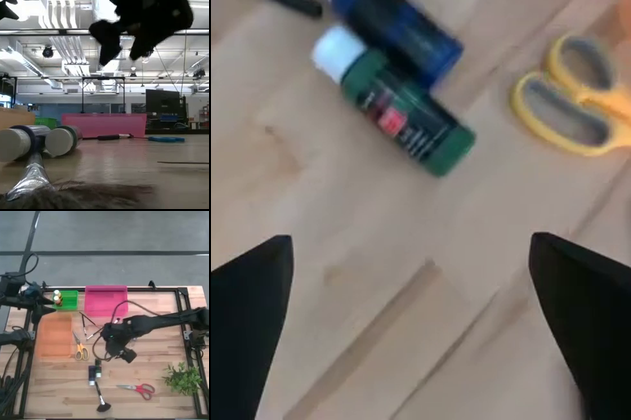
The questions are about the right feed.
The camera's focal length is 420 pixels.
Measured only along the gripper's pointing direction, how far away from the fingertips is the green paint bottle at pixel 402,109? 12.5 centimeters.
